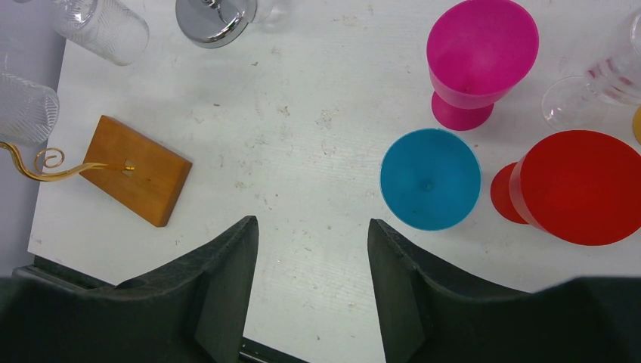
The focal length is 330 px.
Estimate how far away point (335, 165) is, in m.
0.468
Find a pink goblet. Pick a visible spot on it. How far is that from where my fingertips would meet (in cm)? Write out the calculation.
Where the fingertips would meet: pixel (311, 221), depth ≈ 14.9 cm
Pink goblet: pixel (484, 34), depth ≈ 26.9 cm
Ahead = object depth - fingertip depth = 26.9 - 14.9 = 12.0 cm
Right of the fingertips ≈ 14.0 cm
Down from the fingertips ≈ -13.9 cm
Distance = sqrt(ahead^2 + right^2 + down^2) = sqrt(12.0^2 + 14.0^2 + (-13.9)^2) = 23.1 cm
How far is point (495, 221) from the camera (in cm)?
40.0
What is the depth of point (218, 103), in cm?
53.8
